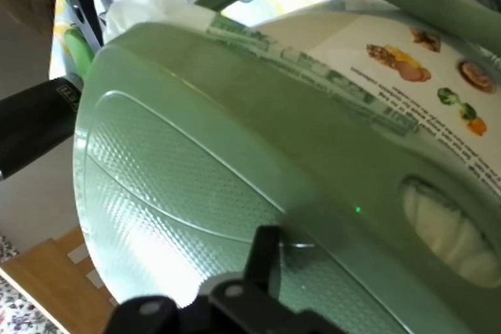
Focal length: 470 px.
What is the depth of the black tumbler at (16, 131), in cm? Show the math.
Actual size: about 8.6 cm
Endpoints: (2, 99), (30, 162)
Size in pixels = sqrt((30 - 2)^2 + (162 - 99)^2) = 69 px
Distance = focal length * actual size / size in pixels = 470 * 8.6 / 69 = 58.6 cm
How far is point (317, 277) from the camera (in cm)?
15.1
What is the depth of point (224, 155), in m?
0.156
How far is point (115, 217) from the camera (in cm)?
21.4
